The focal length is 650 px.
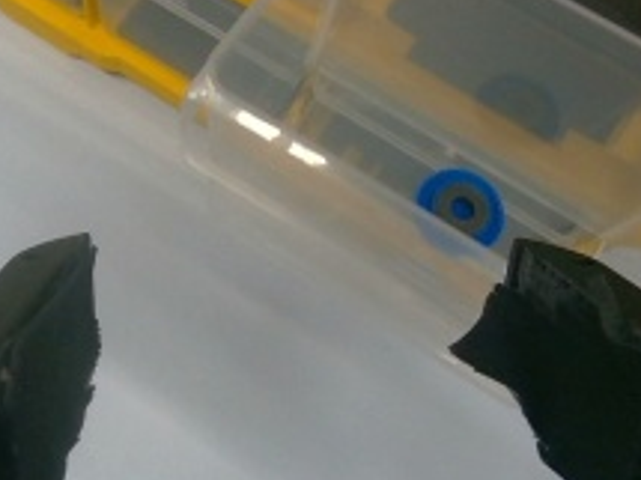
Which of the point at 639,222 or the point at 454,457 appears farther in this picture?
the point at 454,457

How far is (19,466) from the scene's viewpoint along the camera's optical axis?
6.7cm

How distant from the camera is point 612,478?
8.1cm

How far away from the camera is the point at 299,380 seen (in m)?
0.31

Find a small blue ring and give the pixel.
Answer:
(463, 207)

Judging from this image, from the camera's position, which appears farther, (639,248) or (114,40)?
(114,40)

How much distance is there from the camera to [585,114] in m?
0.20

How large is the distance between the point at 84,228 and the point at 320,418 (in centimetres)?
14.9

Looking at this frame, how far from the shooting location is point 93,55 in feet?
1.07

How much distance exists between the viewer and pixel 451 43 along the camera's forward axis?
20.9cm

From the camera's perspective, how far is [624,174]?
0.21 meters

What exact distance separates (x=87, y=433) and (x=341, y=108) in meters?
0.18

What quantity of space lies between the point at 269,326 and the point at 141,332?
0.204 ft

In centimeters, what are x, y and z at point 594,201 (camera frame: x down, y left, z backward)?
(-1.3, -9.0, -22.9)

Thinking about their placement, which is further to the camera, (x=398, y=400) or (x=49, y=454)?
(x=398, y=400)

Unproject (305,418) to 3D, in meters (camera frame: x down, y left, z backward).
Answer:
(0.084, 0.008, -0.306)

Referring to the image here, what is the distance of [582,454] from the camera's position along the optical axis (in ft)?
0.28

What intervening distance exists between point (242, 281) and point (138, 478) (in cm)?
10.4
